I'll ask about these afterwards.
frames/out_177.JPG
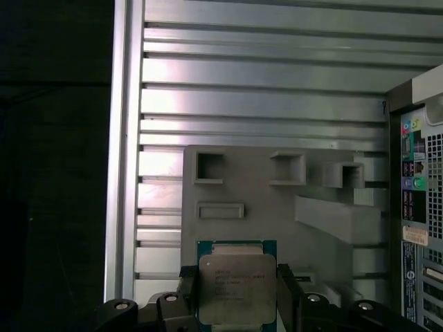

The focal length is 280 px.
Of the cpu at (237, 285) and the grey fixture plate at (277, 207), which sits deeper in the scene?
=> the grey fixture plate
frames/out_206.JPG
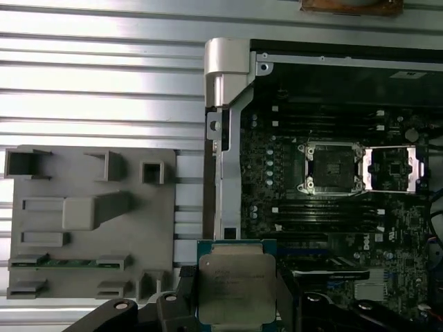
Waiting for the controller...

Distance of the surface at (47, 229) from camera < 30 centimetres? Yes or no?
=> no
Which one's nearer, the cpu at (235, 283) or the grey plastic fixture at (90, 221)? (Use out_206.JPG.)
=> the cpu
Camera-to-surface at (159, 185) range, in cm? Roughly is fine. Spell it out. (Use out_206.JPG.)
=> thirty-eight centimetres
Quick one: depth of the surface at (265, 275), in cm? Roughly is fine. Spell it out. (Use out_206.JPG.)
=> fifteen centimetres
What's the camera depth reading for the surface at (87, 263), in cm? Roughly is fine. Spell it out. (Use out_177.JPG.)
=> one hundred fifteen centimetres
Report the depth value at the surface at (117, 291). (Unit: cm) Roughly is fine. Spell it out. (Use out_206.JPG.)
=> thirty-five centimetres
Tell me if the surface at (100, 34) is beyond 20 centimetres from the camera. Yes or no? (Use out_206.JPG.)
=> yes
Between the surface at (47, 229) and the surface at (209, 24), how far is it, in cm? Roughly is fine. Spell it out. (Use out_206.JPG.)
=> thirty-seven centimetres
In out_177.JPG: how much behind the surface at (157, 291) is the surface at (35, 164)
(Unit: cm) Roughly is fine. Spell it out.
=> eighty-one centimetres
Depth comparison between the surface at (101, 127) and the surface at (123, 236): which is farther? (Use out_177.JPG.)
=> the surface at (101, 127)
